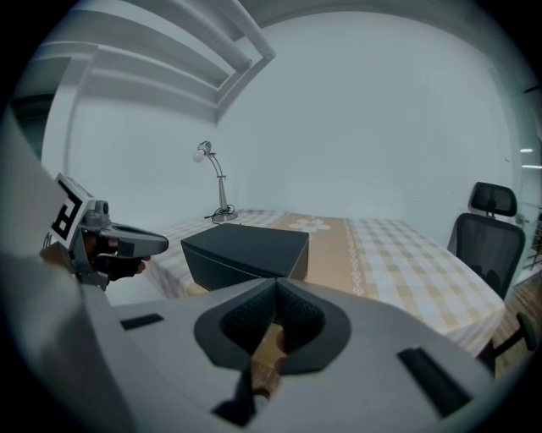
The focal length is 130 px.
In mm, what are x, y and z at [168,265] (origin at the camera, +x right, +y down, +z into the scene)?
(-284, 133, 267)

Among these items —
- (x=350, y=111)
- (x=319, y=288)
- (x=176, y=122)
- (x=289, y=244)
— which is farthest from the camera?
(x=176, y=122)

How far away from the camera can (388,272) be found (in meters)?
0.21

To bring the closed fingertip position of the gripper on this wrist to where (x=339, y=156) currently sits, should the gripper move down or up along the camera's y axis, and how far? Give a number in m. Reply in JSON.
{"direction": "up", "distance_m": 0.363}

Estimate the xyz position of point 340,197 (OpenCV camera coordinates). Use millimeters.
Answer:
(346, -99, 626)

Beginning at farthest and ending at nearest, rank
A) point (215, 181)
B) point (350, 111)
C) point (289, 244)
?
point (215, 181)
point (350, 111)
point (289, 244)

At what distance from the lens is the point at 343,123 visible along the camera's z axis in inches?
20.56

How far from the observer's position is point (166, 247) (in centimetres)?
16.8

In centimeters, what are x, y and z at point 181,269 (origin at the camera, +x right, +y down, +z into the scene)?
(-23.1, 13.3, 26.1)

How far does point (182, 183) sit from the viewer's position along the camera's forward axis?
26.89 inches

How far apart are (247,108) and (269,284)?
101.9 centimetres

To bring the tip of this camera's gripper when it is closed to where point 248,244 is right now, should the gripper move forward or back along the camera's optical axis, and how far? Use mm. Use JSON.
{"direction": "forward", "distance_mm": 83}

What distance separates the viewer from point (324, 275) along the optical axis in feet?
0.78

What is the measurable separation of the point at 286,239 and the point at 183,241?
184mm

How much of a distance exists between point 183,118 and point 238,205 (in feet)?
2.37

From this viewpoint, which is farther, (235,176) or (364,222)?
(235,176)

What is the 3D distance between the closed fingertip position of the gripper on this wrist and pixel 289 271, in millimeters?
34

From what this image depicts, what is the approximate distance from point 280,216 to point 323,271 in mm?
477

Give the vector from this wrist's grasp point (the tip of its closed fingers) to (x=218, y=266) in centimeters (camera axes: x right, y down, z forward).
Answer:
(-7.2, 1.9, 5.7)

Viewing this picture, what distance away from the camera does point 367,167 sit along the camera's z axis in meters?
0.53

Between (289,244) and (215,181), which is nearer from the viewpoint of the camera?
(289,244)

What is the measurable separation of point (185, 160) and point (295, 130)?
701 mm

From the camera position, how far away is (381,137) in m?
0.46

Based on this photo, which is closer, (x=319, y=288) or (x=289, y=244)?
(x=319, y=288)

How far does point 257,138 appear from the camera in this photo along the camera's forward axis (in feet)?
2.41

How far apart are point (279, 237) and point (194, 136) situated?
0.95 meters

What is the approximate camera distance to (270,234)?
22.6 centimetres
